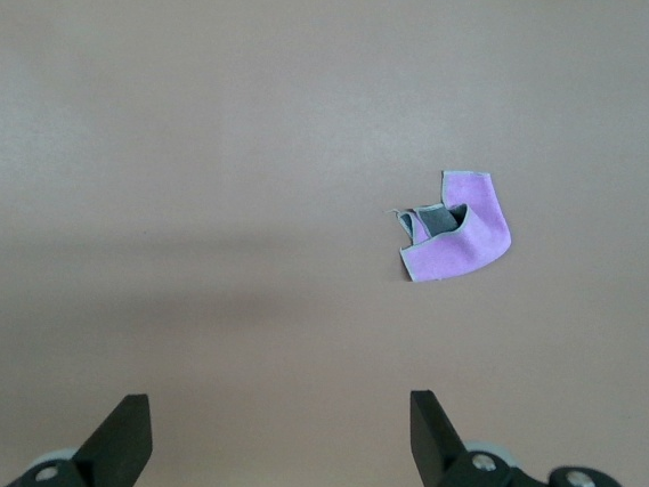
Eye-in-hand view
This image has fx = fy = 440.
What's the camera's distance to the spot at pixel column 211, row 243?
62.1 cm.

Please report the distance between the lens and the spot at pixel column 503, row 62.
59.2 cm.

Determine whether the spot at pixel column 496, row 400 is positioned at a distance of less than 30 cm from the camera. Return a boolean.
False

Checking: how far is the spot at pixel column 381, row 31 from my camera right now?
58.3 cm.

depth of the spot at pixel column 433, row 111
60.1 cm.

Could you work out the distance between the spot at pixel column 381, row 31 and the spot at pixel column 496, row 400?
55.4 cm.

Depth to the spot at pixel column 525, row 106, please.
60.2 cm.

